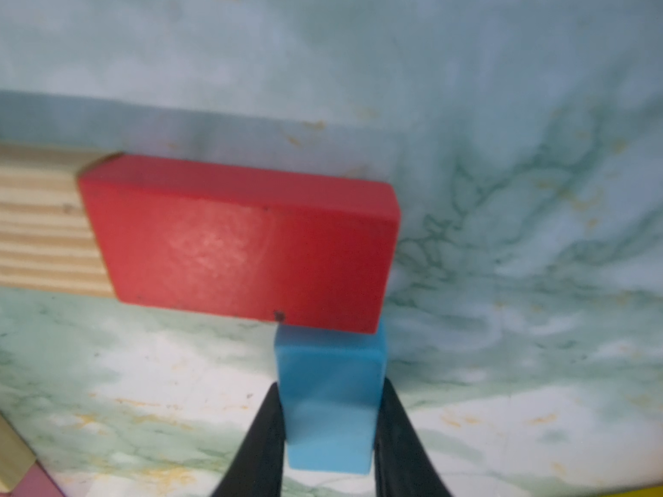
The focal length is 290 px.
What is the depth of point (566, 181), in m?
0.061
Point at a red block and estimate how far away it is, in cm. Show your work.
Pixel: (219, 240)
Edges: (93, 226), (392, 260)
Apparent span = √((392 - 93)² + (260 - 226)²) = 301 px
Real span ≈ 6.1 cm
Depth = focal length × real span / apparent span = 290 × 6.1 / 301 = 5.9 cm
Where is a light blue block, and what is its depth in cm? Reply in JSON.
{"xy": [331, 363], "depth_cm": 7.3}
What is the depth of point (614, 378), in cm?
8.7
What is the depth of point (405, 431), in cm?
7.1
